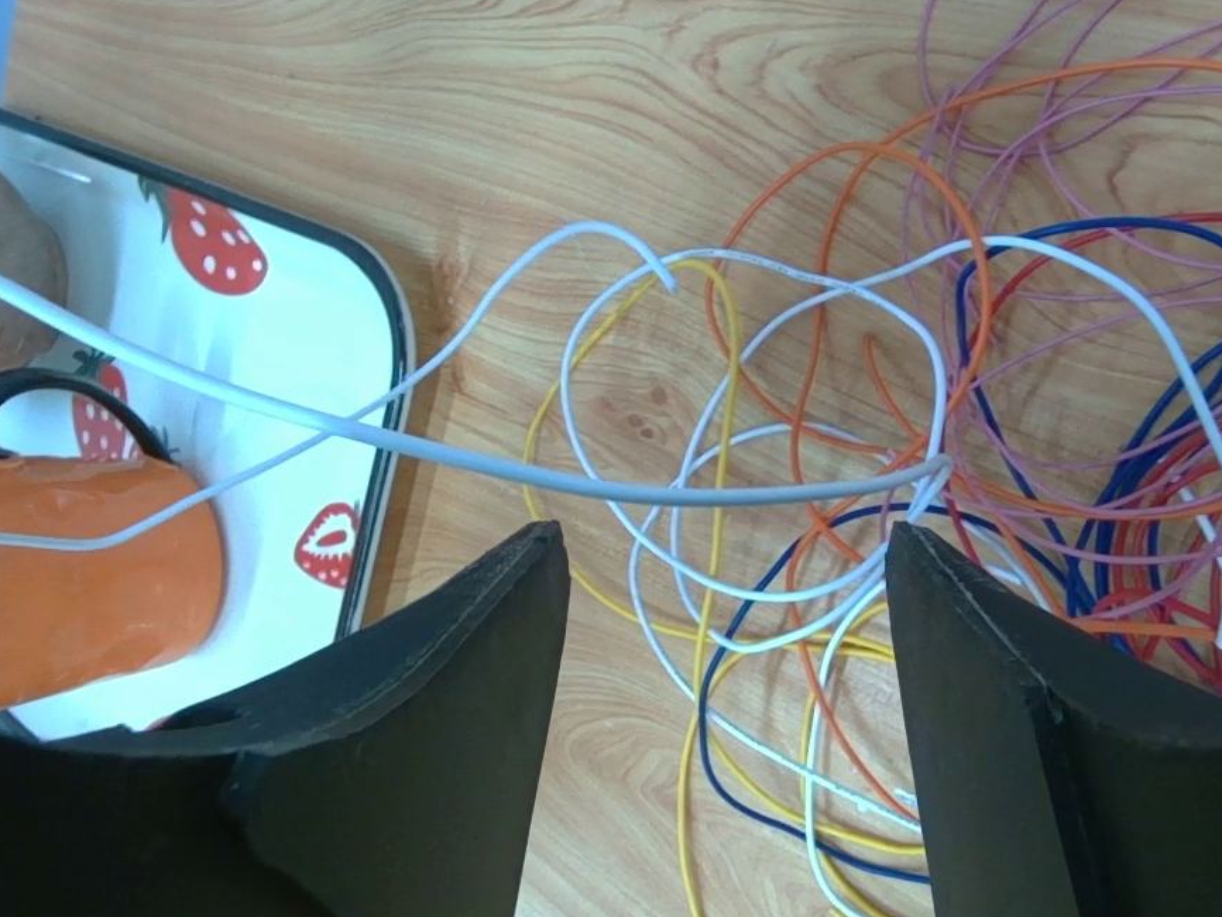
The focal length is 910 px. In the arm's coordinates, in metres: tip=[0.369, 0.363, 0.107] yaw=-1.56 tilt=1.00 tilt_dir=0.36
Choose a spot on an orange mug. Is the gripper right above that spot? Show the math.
Orange mug: pixel (0, 625)
Spot straight below the gripper: (895, 522)
Error right in the image ≈ -0.266 m
Error up in the image ≈ -0.034 m
Image right, in the arm's axes = (cos(yaw), sin(yaw)) = (cos(-1.56), sin(-1.56)) = (0.011, -1.000)
Image up, in the arm's axes = (-sin(yaw), cos(yaw)) = (1.000, 0.011)
Move = error right × image right + error up × image up = -0.266 × (0.011, -1.000) + (-0.034) × (1.000, 0.011) = (-0.037, 0.266) m
Goal = tip + move = (0.369, 0.363) + (-0.037, 0.266) = (0.332, 0.629) m
Distance to move = √((-0.037)² + 0.266²) = 0.269 m
Lined up (within 0.02 m)? 0.269 ≥ 0.02, so no
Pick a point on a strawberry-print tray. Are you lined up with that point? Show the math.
Strawberry-print tray: pixel (226, 282)
Spot straight below the gripper: (895, 522)
Error right in the image ≈ -0.264 m
Error up in the image ≈ 0.088 m
Image right, in the arm's axes = (cos(yaw), sin(yaw)) = (cos(-1.56), sin(-1.56)) = (0.011, -1.000)
Image up, in the arm's axes = (-sin(yaw), cos(yaw)) = (1.000, 0.011)
Move = error right × image right + error up × image up = -0.264 × (0.011, -1.000) + 0.088 × (1.000, 0.011) = (0.085, 0.265) m
Goal = tip + move = (0.369, 0.363) + (0.085, 0.265) = (0.454, 0.628) m
Distance to move = √(0.085² + 0.265²) = 0.278 m
Lined up (within 0.02 m)? 0.278 ≥ 0.02, so no
